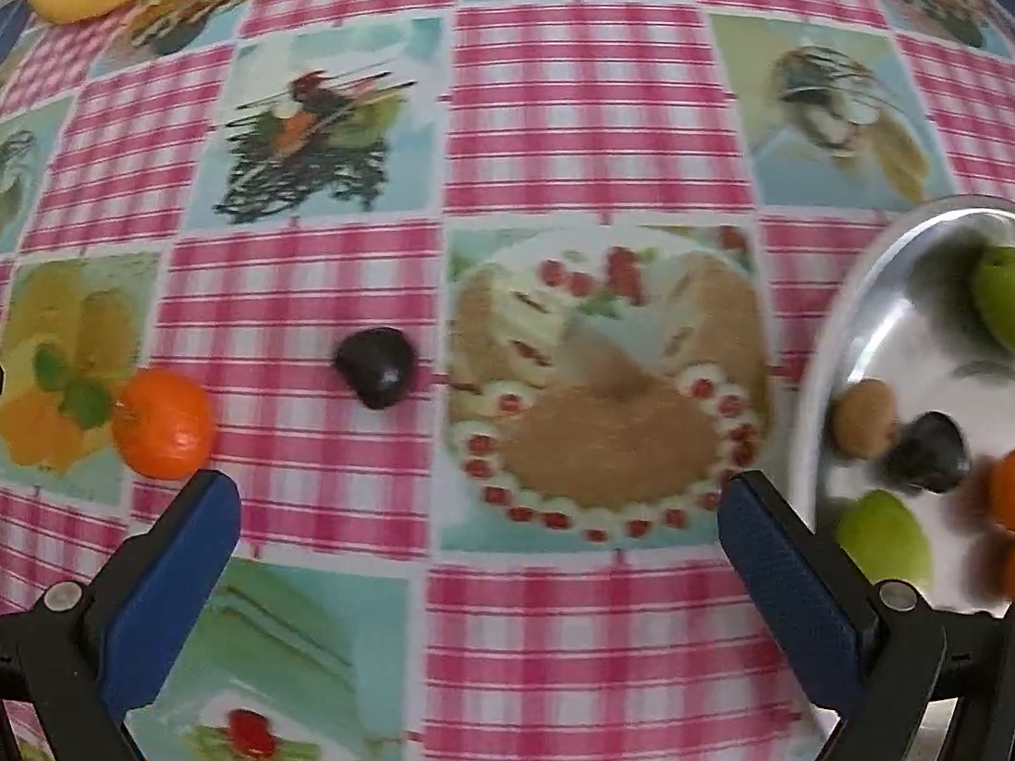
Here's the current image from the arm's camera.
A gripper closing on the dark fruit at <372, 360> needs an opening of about 2.4 centimeters.
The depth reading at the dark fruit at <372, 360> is 17.2 centimeters.
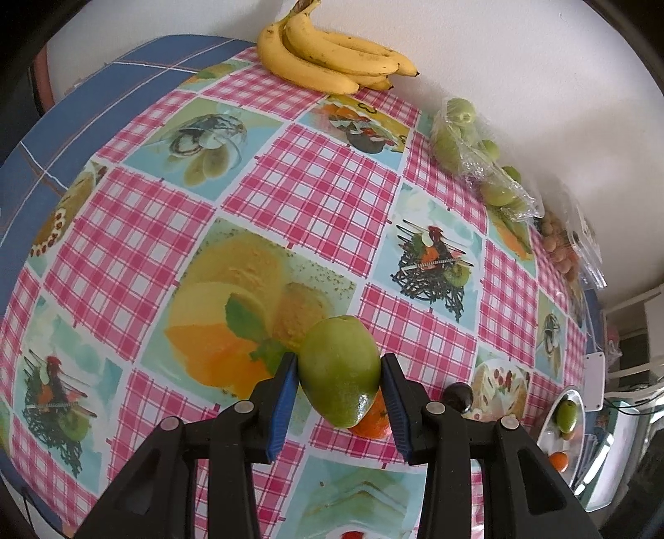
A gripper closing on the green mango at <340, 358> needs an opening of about 3.6 centimeters.
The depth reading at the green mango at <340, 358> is 10.1 centimeters.
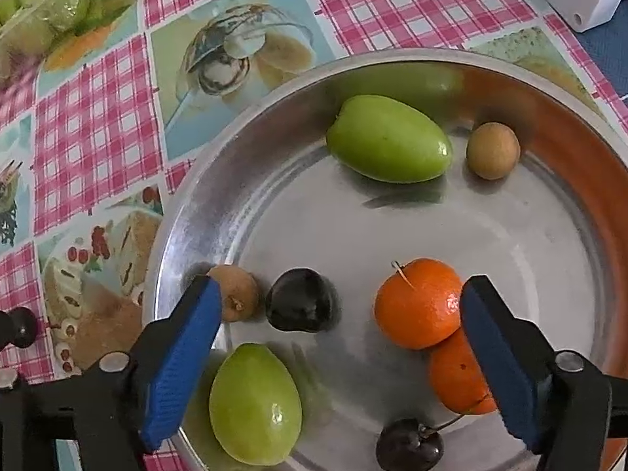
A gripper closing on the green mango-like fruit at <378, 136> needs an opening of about 3.5 centimeters.
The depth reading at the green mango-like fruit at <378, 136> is 16.6 centimeters.
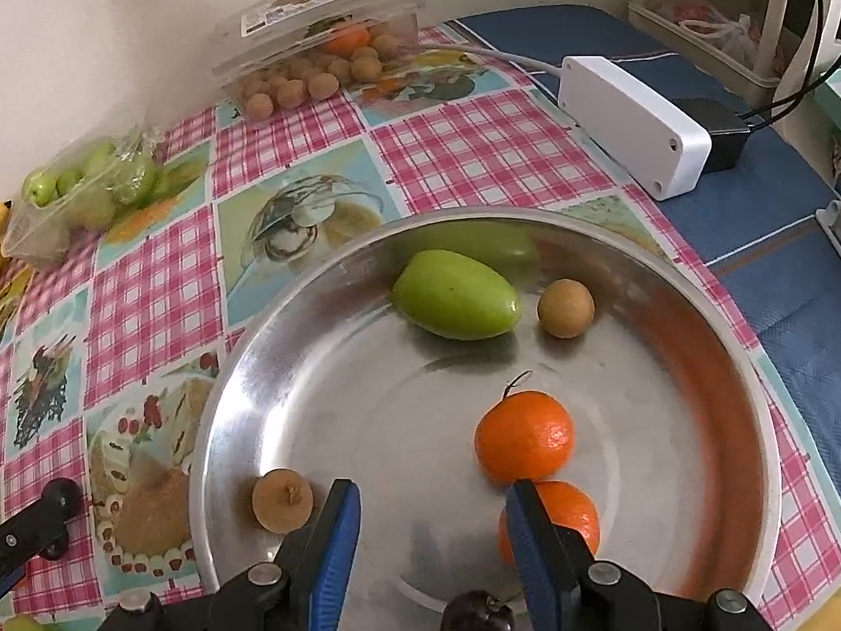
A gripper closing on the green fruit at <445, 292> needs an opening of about 3.5 centimeters.
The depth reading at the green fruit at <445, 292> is 17.6 centimeters.
